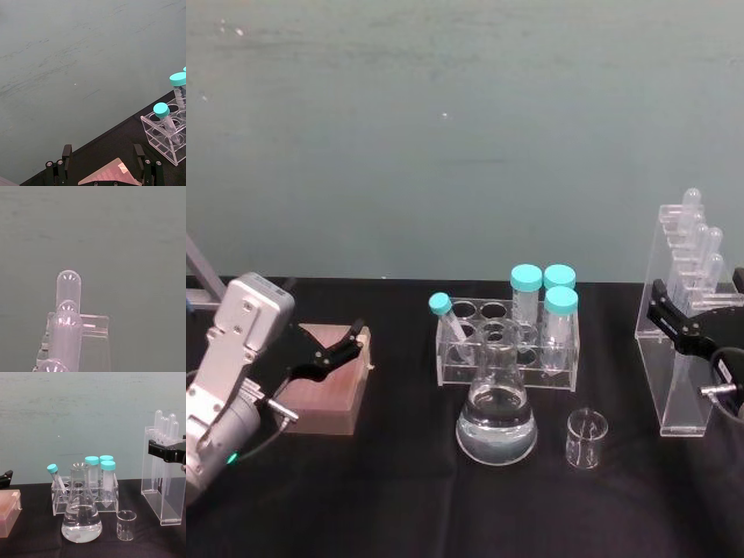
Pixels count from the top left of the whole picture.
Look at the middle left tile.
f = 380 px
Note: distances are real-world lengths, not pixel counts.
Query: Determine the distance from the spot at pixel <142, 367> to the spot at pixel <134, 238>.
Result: 28.4cm
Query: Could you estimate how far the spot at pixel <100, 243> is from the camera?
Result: 73.4cm
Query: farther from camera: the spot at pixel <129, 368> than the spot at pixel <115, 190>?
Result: Yes
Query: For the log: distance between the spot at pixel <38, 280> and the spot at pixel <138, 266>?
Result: 19.8cm
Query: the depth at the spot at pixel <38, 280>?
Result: 76.1cm
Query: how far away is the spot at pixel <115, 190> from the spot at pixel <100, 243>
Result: 10.2cm
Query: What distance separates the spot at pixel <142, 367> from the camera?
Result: 82.7cm
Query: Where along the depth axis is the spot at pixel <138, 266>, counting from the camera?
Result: 74.7cm
